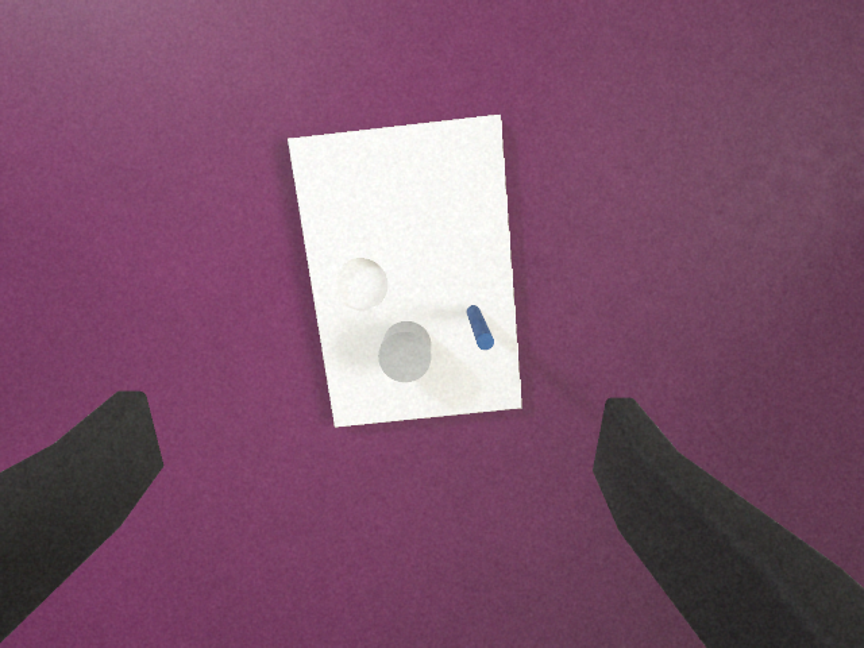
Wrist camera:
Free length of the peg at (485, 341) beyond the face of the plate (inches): 2
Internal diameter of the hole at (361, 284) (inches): 1
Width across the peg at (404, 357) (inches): 1
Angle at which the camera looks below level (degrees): 77
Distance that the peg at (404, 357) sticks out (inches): 1
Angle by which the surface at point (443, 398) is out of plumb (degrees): 90
